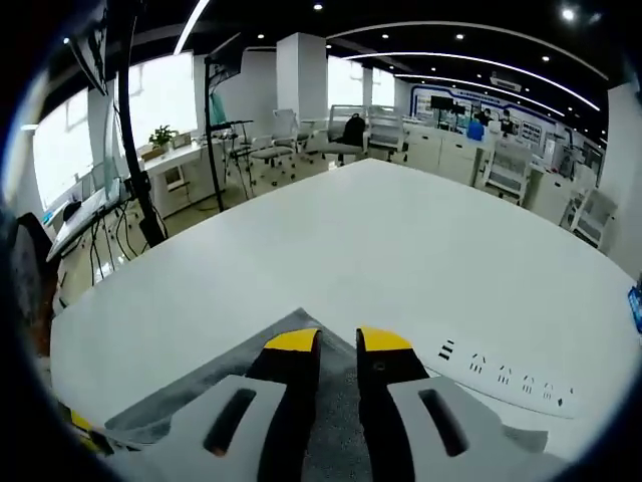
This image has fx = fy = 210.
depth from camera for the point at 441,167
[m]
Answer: around 2.021 m
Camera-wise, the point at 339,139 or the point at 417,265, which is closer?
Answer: the point at 417,265
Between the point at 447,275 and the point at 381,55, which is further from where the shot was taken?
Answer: the point at 381,55
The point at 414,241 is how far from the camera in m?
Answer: around 0.342 m
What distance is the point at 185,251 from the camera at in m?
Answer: around 0.322 m
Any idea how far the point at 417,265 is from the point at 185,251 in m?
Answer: around 0.398 m
